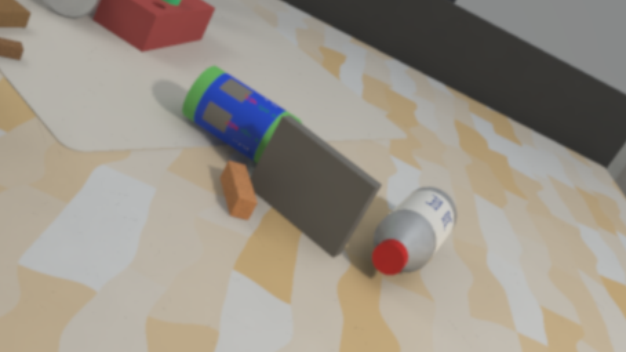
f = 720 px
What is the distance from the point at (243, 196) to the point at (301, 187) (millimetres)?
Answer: 60
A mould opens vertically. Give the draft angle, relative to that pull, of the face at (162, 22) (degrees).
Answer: 1
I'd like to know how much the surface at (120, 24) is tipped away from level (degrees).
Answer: 90
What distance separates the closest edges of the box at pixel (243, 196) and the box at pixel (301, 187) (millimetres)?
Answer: 9
